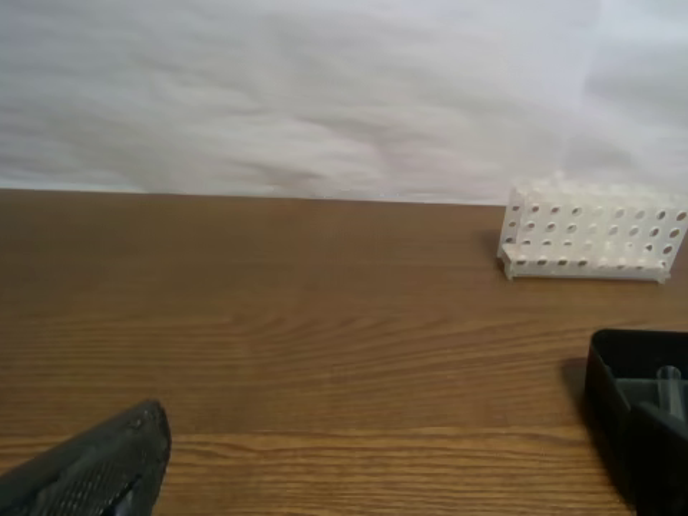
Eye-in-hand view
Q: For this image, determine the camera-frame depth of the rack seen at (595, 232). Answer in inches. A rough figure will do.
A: 19 in
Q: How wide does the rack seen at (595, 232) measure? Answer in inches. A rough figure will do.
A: 4 in
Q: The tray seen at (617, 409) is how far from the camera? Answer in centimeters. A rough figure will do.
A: 30 cm
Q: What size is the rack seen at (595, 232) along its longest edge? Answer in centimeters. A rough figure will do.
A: 19 cm
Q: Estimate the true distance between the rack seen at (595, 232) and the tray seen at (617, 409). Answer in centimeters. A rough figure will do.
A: 23 cm
